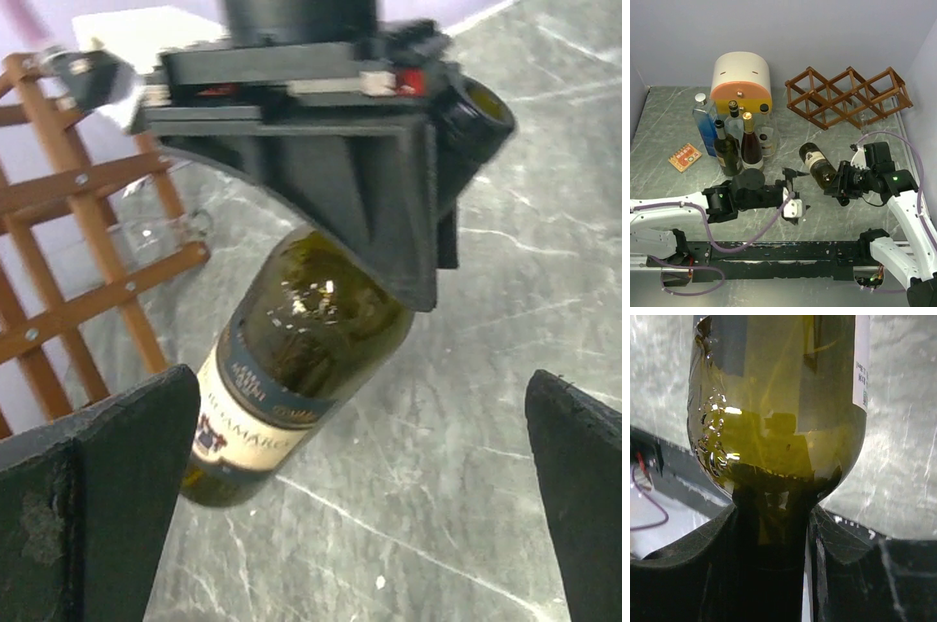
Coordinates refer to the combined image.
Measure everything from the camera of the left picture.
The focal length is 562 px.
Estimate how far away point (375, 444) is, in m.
0.40
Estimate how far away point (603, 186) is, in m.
0.38
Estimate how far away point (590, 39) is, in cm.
44.1
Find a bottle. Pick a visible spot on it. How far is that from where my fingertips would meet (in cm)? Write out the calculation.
Where the fingertips would meet: pixel (360, 380), depth ≈ 14.9 cm
Bottle: pixel (289, 376), depth ≈ 25.9 cm
Forward = object depth − fingertip depth = 25.9 − 14.9 = 11.0 cm
Right of the fingertips ≈ -3.7 cm
Down from the fingertips ≈ 1.1 cm
Straight-line distance = √(forward² + right² + down²) = √(11.0² + (-3.7)² + 1.1²) = 11.7 cm
